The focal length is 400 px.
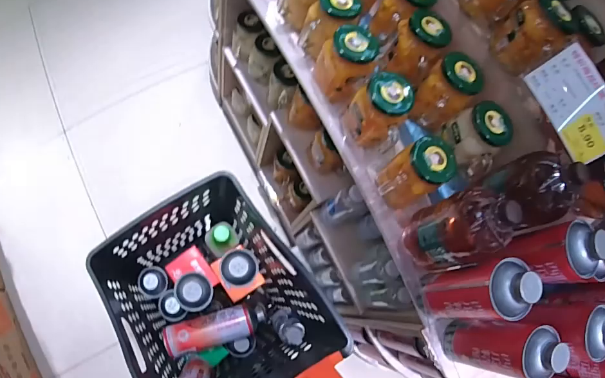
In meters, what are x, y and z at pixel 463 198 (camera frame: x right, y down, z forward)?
(0.216, 0.006, 0.503)

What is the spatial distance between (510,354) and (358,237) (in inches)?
19.29

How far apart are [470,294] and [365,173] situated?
252mm

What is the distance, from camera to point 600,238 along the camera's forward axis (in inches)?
15.60

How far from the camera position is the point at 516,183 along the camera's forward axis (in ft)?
1.638

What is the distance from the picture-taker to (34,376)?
99.5 centimetres

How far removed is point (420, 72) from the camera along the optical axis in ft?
1.931

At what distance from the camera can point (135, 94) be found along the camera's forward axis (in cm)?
141.5

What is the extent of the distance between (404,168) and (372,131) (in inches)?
3.30

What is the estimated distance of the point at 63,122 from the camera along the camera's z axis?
4.463 feet

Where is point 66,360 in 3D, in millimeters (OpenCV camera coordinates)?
(-878, 583, 1160)

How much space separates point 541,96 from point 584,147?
90 millimetres

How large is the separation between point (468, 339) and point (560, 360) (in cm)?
17.2

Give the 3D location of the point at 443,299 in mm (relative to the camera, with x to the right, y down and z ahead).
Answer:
(213, 158, 548)

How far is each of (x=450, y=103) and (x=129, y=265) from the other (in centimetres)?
82.9

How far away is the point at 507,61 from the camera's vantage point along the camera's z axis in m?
0.555

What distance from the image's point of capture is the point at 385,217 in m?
0.645

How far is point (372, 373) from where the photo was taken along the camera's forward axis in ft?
3.925
